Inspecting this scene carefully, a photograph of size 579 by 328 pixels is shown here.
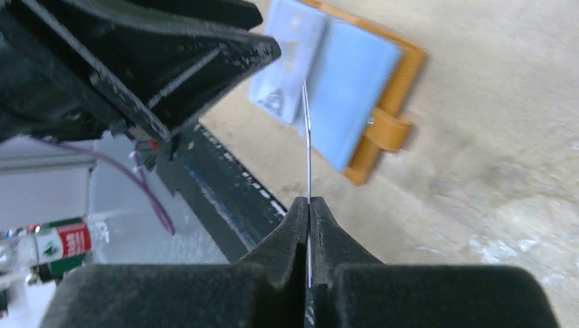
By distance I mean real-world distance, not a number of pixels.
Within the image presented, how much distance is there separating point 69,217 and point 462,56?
115.8 cm

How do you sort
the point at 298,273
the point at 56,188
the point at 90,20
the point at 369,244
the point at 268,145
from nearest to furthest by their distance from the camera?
the point at 298,273, the point at 90,20, the point at 369,244, the point at 268,145, the point at 56,188

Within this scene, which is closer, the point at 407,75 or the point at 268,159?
the point at 407,75

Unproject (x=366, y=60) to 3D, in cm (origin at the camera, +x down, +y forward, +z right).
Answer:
(-6.8, 22.2, 5.1)

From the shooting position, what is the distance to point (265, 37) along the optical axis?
0.193m

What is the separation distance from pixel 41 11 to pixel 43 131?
32.4 cm

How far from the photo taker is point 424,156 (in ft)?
0.696

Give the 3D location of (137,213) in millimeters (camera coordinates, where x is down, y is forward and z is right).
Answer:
(88, 623, -268)

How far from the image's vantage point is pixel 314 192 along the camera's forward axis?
0.291 meters

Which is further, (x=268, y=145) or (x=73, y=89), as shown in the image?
(x=268, y=145)

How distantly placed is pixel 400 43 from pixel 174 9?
140mm

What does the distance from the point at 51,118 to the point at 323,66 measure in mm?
171

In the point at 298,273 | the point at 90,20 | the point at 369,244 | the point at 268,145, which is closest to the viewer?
the point at 298,273

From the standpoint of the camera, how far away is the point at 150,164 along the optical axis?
1.799 ft

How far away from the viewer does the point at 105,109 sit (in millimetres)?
175

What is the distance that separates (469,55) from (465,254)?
0.116 metres

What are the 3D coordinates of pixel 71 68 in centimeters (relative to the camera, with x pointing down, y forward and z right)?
(-4.2, 15.8, -9.6)

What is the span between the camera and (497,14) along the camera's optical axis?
17.2cm

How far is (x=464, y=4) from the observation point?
0.184 meters

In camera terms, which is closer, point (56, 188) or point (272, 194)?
point (272, 194)

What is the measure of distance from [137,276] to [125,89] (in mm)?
157

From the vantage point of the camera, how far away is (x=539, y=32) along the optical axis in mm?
159

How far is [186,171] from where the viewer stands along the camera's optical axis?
1.502 feet
